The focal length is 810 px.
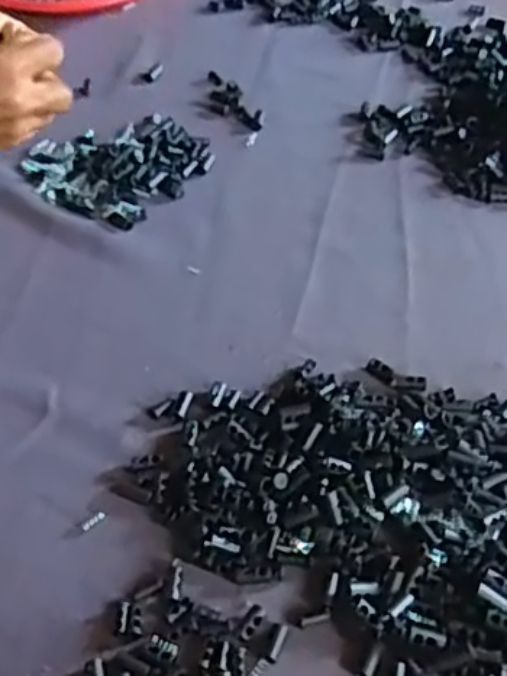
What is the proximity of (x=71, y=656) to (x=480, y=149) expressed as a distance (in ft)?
1.546

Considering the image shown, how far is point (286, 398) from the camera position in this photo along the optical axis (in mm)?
480

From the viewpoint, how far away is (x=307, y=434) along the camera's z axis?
0.457 metres

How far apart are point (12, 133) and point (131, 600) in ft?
1.170

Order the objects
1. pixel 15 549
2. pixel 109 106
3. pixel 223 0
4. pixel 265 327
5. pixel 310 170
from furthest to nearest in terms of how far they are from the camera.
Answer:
pixel 223 0 → pixel 109 106 → pixel 310 170 → pixel 265 327 → pixel 15 549

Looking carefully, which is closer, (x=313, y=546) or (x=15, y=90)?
(x=313, y=546)

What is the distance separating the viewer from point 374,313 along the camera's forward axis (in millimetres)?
538

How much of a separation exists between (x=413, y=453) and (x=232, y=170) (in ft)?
0.992

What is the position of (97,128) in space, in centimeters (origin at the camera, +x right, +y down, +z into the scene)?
(-12.9, -17.3, 68.9)

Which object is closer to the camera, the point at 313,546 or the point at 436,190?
the point at 313,546

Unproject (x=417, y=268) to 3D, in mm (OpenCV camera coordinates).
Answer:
(115, -48, 567)

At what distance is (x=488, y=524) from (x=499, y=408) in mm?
84

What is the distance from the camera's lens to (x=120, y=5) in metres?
0.840

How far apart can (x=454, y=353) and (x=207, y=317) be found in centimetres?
16.1

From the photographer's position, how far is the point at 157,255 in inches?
23.08

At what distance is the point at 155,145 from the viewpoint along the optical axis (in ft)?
2.168

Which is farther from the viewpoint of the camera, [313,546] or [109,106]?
[109,106]

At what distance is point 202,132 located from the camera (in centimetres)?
68.2

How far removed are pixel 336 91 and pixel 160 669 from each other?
0.519 m

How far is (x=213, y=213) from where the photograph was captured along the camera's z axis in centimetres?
61.5

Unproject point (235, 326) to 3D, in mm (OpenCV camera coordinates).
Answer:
(-12, -7, 534)

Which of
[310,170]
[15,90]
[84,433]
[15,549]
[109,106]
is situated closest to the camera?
[15,549]

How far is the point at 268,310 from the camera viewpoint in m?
0.544
